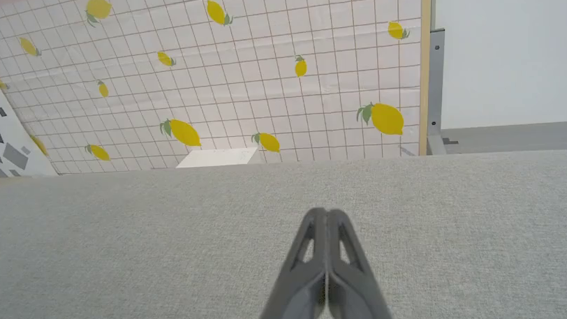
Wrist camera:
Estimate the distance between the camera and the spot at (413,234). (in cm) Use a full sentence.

The spot at (413,234) has a depth from the camera of 27.2 cm.

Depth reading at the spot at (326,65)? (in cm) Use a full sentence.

Along the camera's viewing axis, the spot at (326,65) is 85.0 cm out.

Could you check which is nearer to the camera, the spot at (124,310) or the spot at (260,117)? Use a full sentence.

Of the spot at (124,310) and the spot at (260,117), the camera is closer to the spot at (124,310).

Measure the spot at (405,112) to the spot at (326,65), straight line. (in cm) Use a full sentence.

As the crow flies, the spot at (405,112) to the spot at (326,65) is 22.7 cm.

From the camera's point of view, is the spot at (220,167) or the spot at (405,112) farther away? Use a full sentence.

Comparing the spot at (405,112) with the spot at (220,167), the object at greater depth is the spot at (405,112).

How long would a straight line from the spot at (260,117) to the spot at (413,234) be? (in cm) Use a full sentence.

The distance separating the spot at (260,117) and the spot at (413,234) is roughly 73.9 cm.

